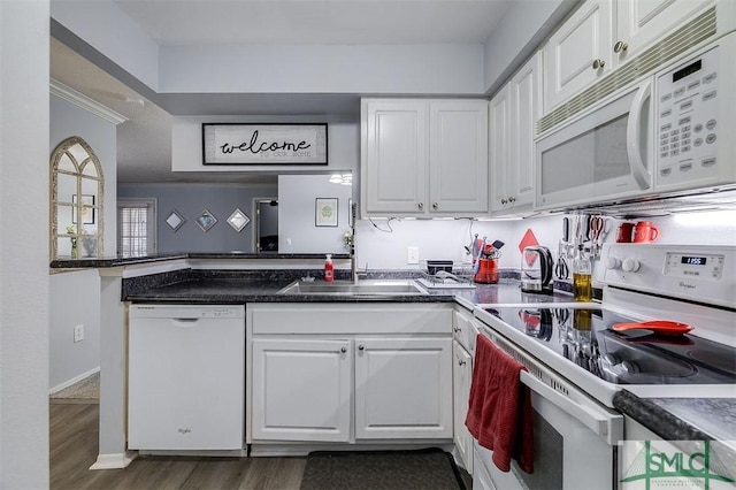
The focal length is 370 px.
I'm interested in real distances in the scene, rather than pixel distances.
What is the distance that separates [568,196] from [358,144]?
1576mm

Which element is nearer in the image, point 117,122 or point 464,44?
point 464,44

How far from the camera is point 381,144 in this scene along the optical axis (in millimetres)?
2361

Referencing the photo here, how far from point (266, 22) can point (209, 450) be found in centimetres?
236

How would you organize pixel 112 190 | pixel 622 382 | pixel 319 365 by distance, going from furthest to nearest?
pixel 112 190, pixel 319 365, pixel 622 382

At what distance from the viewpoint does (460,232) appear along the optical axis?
2658 millimetres

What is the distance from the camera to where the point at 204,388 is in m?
1.94

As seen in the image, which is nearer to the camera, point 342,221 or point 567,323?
point 567,323

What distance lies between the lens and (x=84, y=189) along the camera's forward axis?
3365mm

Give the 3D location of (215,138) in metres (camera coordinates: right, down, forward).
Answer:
(-1.08, -0.76, 2.66)

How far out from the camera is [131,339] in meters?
1.95

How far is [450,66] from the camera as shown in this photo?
2.33 meters

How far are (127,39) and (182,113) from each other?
0.62 metres

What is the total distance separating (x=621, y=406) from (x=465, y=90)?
6.74ft

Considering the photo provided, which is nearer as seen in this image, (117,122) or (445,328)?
(445,328)

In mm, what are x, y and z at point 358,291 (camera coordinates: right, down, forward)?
(-67, 319, 2561)

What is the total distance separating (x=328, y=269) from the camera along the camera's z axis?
2549 millimetres

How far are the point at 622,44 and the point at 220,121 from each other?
2394mm

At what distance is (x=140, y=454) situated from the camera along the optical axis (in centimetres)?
203

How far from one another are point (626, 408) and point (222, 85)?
248 centimetres

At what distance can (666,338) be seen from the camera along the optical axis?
1.10 m

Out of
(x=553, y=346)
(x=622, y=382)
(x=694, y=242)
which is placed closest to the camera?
(x=622, y=382)

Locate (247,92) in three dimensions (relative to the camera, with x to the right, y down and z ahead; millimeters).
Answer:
(-741, -940, 2305)
